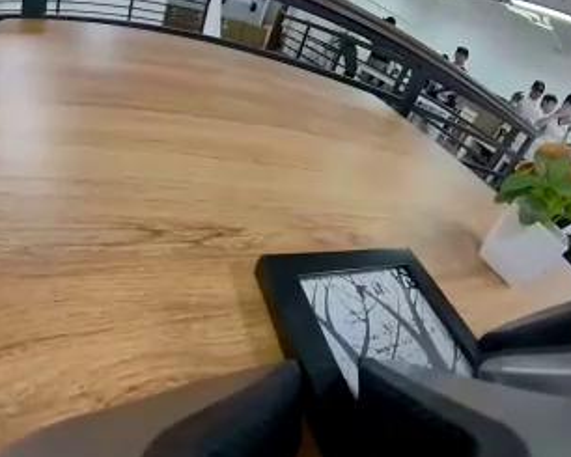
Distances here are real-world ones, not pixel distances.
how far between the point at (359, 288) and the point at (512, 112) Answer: approx. 177 centimetres
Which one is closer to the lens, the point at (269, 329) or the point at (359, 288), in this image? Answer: the point at (269, 329)
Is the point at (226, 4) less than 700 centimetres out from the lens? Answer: yep
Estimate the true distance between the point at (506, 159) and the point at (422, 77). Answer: approx. 136 centimetres
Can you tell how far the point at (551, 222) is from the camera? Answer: approx. 18 centimetres
